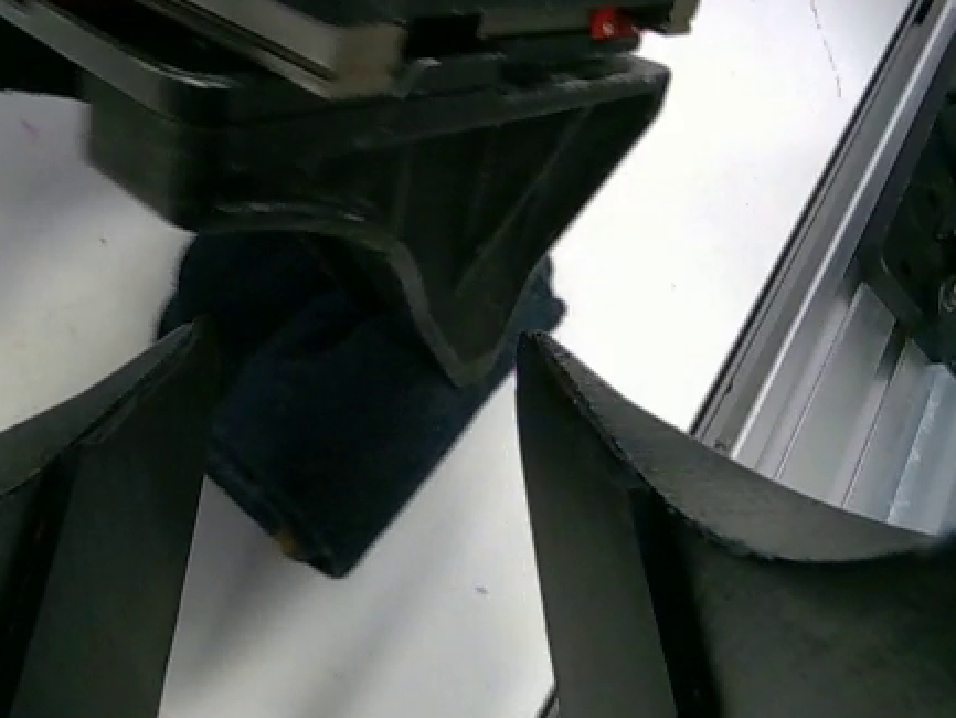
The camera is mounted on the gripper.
### If the image is cropped to the columns between its left edge and the dark navy sock at (x=338, y=449)'s center, is the aluminium rail at (x=844, y=241)'s center inside the crop?
no

### Which sideways direction, left or right, would bring the gripper nearer to the aluminium rail at (x=844, y=241) as the camera sees it?
right

### If the dark navy sock at (x=338, y=449) and the aluminium rail at (x=844, y=241) were towed in a line straight toward the camera, would the dark navy sock at (x=338, y=449) be in front?
yes

